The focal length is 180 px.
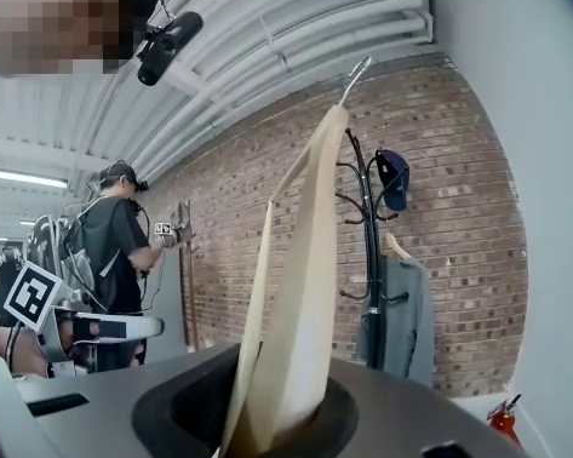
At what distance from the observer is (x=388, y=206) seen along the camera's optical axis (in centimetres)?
86.1

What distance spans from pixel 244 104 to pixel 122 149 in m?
1.921

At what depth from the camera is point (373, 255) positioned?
2.411 ft

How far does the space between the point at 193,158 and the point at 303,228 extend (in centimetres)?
220.5

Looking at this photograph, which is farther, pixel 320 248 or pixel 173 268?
pixel 173 268

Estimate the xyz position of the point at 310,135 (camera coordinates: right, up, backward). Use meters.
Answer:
(0.183, 0.663, -1.262)

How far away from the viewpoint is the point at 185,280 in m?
1.656

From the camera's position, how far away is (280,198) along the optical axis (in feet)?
4.267

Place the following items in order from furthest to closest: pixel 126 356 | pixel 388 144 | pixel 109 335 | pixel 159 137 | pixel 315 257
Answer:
pixel 159 137
pixel 388 144
pixel 126 356
pixel 109 335
pixel 315 257

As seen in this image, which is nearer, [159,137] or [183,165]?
[159,137]

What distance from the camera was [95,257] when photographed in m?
0.511

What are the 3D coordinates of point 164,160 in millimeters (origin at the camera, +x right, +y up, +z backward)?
(-1395, 853, -1819)

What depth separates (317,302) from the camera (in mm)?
62

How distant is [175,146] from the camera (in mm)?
1640

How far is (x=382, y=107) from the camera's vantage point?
41.92 inches

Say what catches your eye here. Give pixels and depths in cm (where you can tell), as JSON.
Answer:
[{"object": "grey shirt", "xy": [405, 308], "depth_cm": 58.0}, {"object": "pale wooden clothes hanger", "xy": [297, 298]}, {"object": "black coat rack", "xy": [368, 236], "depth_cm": 75.9}, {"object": "dark cap", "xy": [393, 179], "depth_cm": 83.9}, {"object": "red fire extinguisher", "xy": [498, 417]}]

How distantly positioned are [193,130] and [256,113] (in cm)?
61.2

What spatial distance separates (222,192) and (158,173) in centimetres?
137.0
